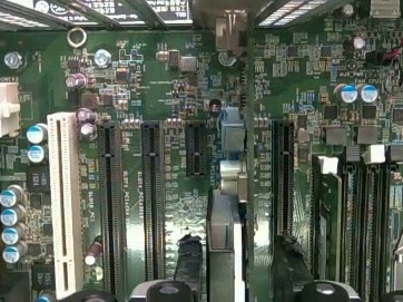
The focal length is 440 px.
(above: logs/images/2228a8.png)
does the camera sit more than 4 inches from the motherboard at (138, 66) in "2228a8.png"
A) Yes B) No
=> A
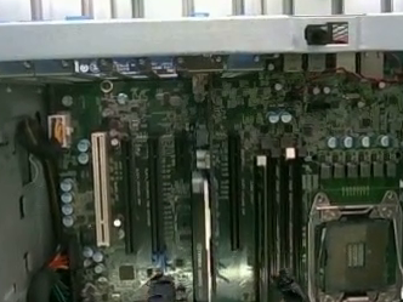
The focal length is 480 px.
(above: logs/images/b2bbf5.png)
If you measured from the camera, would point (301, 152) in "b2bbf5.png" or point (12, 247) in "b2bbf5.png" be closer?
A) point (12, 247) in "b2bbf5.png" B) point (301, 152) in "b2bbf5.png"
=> A
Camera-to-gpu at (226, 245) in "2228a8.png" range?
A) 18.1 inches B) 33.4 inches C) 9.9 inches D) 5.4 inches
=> D
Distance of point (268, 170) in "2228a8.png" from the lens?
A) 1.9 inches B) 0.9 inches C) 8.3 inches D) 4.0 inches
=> C
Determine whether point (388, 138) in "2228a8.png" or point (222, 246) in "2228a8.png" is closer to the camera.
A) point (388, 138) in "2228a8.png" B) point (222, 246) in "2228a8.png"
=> B
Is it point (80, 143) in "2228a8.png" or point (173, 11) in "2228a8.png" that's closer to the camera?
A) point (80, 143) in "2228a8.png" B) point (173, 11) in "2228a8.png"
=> B
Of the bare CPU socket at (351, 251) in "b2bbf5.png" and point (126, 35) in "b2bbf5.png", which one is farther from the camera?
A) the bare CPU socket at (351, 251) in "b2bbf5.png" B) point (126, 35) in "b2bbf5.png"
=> A
